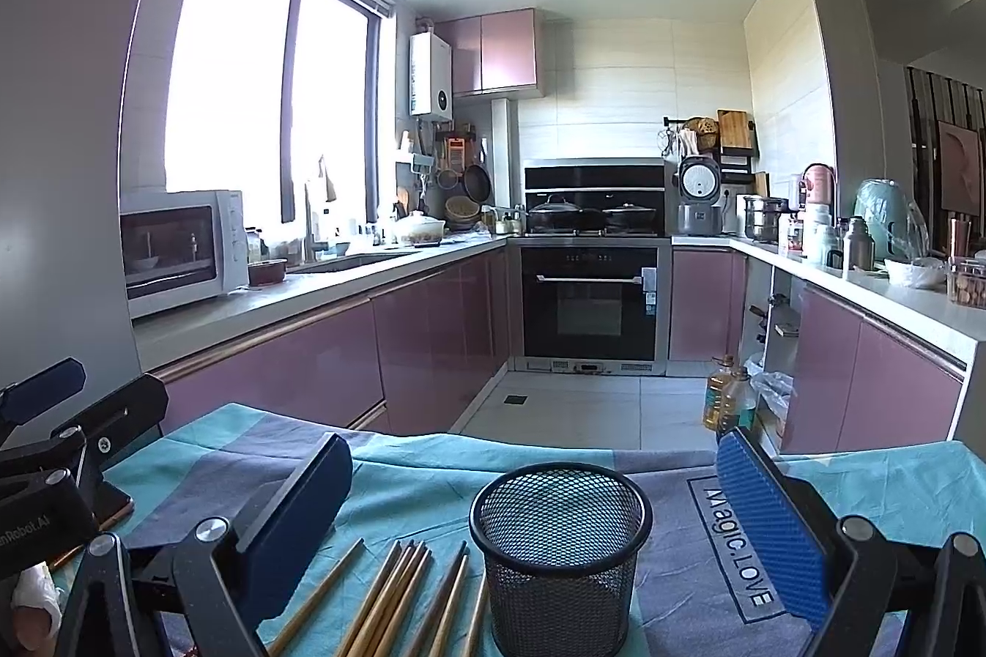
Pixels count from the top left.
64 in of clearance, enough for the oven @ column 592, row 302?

Yep.

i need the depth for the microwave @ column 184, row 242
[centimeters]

The microwave @ column 184, row 242 sits about 73 cm away.

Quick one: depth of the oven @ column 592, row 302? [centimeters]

Looks like 251 cm.

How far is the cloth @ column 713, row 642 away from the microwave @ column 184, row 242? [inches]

About 42 in apart.

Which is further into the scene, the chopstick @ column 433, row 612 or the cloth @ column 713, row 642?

The more distant is the chopstick.

